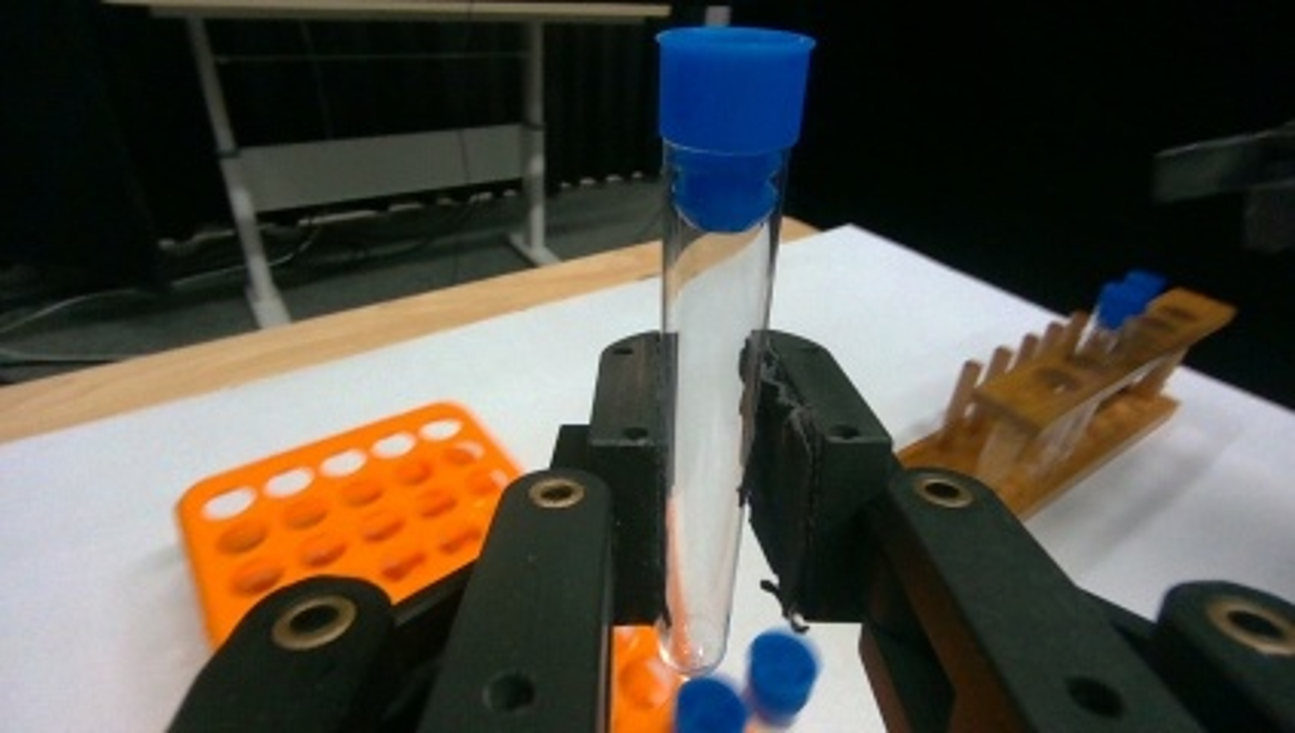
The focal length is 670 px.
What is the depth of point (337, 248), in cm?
200.3
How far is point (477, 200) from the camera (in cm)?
238.7
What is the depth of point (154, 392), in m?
0.42
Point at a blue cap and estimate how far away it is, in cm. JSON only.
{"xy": [704, 694], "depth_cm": 14.5}
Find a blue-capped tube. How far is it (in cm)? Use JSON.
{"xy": [734, 68], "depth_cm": 5.6}
